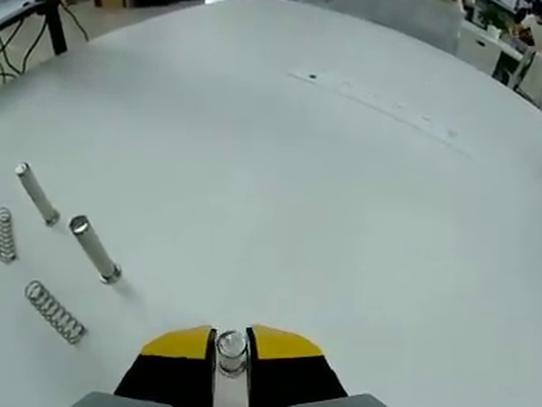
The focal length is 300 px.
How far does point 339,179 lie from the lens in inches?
10.24

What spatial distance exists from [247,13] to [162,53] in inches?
14.22

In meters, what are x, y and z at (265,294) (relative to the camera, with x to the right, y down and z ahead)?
(-0.002, 0.057, 0.180)

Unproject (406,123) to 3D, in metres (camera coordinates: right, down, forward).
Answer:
(0.181, -0.102, 0.352)

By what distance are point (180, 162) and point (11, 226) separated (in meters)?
0.166

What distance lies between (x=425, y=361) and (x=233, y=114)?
0.958 feet

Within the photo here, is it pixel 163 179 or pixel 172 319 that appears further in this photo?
pixel 163 179

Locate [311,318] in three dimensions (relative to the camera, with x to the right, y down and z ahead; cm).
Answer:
(2.7, 7.0, 17.2)

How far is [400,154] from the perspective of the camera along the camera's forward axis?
0.988ft

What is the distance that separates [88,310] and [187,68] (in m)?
0.359

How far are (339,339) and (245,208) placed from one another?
11.8 cm

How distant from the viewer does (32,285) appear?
0.492 feet

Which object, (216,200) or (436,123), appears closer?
(216,200)

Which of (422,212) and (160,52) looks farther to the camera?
(160,52)

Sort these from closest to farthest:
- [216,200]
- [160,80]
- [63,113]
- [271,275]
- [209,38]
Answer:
[271,275] < [216,200] < [63,113] < [160,80] < [209,38]

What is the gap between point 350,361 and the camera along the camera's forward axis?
15.5cm

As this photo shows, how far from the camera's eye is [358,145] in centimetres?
30.0

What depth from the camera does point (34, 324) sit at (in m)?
0.135

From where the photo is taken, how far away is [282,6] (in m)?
0.776

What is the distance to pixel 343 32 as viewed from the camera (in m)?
0.621

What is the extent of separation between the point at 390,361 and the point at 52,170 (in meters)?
0.324

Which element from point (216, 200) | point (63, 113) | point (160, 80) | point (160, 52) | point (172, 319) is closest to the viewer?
point (172, 319)

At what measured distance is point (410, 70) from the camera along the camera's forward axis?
506 mm
